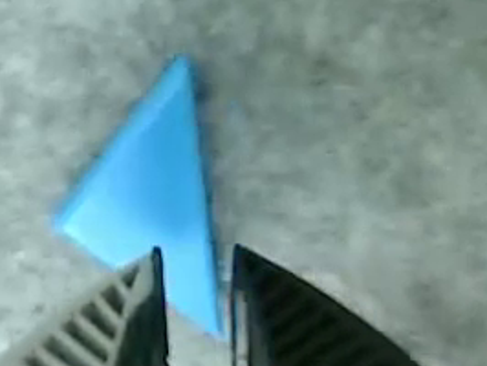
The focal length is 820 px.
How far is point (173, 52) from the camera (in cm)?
13.1
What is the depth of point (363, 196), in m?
0.142
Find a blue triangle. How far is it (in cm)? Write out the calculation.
Location: (140, 200)
Opposite edges: (59, 212), (205, 195)
Span in the image = sqrt((205 - 59)^2 + (212 - 195)^2) = 147 px
Real span: about 2.4 cm
Depth = focal length * real span / span in the image = 820 * 2.4 / 147 = 13.4 cm
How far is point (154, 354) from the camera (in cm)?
11.5
